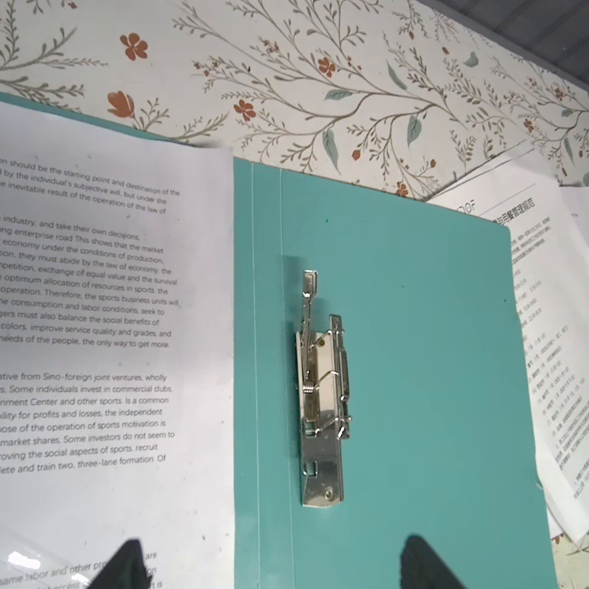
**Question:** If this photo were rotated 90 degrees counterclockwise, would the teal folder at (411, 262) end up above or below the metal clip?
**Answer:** above

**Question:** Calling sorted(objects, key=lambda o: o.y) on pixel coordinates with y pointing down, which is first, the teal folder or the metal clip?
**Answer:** the teal folder

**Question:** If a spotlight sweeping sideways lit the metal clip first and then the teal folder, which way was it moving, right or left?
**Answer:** right

